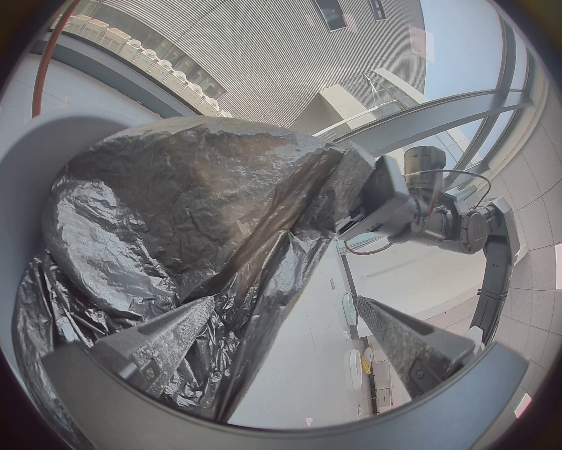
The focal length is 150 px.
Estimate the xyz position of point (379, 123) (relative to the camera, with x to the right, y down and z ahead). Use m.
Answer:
(0.522, -0.539, 0.622)

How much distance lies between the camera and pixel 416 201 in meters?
0.128

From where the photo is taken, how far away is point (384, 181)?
0.366ft

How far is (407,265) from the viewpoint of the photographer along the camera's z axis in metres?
2.093

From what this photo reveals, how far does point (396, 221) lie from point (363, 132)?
2.578 ft

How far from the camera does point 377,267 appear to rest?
2383 mm

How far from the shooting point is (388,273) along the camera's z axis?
2.228m

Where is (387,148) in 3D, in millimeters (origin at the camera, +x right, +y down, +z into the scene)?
(532, -382, 611)

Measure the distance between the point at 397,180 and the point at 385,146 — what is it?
0.737m

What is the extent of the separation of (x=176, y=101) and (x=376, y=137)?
2.863 feet

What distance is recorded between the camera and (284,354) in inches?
18.42

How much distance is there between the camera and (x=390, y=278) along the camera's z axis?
216.1 centimetres

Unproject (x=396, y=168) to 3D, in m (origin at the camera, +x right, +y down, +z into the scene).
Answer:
(0.101, -0.050, 0.108)

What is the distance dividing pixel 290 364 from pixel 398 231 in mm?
634

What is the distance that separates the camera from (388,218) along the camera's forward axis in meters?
0.127

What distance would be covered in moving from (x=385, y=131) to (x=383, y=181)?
2.605 ft

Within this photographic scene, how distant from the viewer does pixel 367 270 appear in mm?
2459
